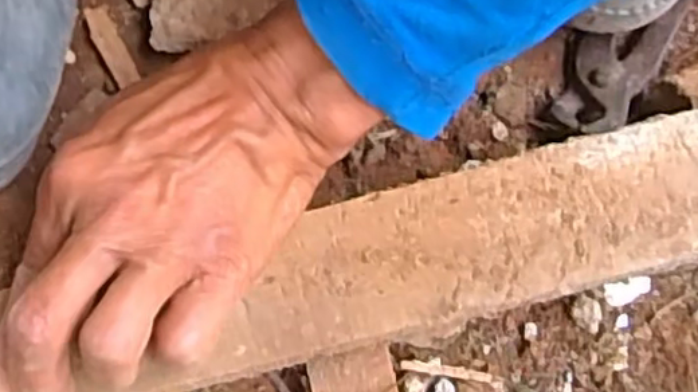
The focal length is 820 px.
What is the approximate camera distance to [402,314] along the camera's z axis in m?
0.311

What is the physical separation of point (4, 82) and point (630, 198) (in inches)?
9.87

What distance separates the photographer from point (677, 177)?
1.088ft

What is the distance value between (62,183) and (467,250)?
0.502 ft

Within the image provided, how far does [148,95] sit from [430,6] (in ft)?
0.332

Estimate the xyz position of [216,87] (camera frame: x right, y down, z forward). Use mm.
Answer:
(-48, -38, 291)

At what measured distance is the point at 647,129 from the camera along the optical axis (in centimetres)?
33.7

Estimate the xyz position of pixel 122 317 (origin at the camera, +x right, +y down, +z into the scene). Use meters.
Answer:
(-0.074, 0.039, 0.258)

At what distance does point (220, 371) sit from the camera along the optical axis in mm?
303

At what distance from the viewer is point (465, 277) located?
1.040 feet

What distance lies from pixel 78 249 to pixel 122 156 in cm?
3.5

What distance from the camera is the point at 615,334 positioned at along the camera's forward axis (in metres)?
0.358

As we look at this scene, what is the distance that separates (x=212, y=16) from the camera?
1.180 ft

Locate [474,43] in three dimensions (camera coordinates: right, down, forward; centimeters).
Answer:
(3.9, -4.8, 27.1)

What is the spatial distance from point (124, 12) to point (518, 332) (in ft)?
0.748

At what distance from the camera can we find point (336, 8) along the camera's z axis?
28.0cm

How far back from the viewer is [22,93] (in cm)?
32.6
